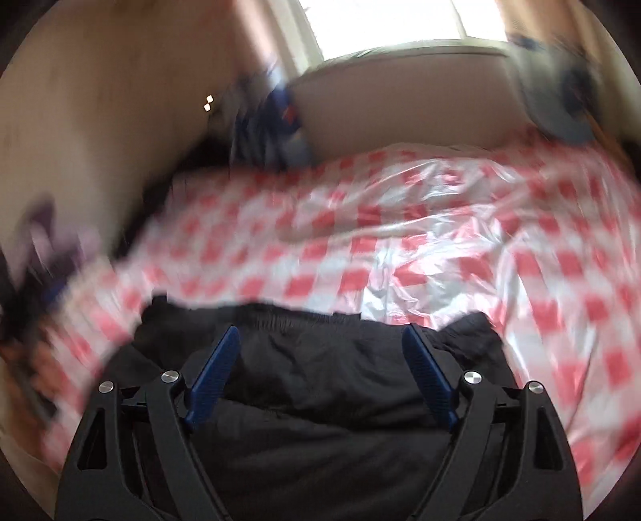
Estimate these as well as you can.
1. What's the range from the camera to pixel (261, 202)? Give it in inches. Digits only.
28.2
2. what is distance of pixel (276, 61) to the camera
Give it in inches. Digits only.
28.4
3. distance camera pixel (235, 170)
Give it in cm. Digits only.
91.0
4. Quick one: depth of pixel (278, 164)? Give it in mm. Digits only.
938
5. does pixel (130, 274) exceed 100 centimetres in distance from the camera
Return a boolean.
false
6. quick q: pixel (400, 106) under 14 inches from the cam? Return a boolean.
false
